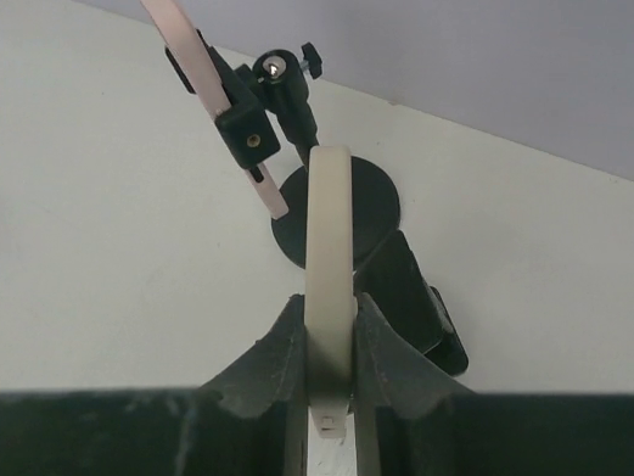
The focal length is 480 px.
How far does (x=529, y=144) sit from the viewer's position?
16.05 inches

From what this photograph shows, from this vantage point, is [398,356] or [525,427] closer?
[525,427]

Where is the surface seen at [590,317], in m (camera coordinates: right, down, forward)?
(0.201, 0.058, 0.336)

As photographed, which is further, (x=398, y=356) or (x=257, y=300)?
(x=257, y=300)

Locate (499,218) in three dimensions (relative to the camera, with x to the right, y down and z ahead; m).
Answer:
(0.151, -0.016, 0.387)

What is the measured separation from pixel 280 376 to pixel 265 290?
318 millimetres

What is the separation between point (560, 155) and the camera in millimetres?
398

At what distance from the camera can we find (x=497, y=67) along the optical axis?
1.187ft

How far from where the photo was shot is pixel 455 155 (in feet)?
1.39

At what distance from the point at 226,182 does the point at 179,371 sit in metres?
0.18

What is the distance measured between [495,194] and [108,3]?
532 millimetres

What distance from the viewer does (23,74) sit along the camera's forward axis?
604mm

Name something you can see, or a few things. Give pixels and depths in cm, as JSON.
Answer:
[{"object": "phone", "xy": [334, 230], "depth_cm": 12.6}, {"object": "black stand", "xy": [415, 300], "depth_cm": 24.4}]

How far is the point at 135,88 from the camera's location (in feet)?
1.80

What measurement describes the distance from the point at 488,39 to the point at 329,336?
1.020 feet

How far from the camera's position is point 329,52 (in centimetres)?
45.6

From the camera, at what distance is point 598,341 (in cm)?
32.8

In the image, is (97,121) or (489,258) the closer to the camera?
(489,258)
